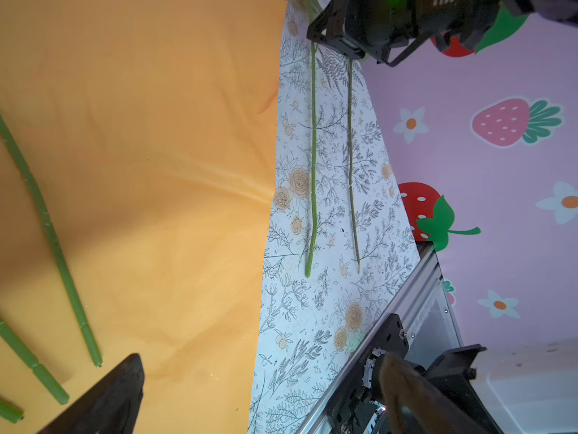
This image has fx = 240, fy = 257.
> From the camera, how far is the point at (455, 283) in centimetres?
55.7 cm, roughly.
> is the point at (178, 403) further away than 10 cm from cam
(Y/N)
Y
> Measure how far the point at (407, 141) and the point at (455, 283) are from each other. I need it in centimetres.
Just about 30.3 cm.
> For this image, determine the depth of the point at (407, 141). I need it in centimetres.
Looks like 51.9 cm.
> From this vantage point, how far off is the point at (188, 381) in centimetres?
Roughly 20.4 cm from the viewpoint.
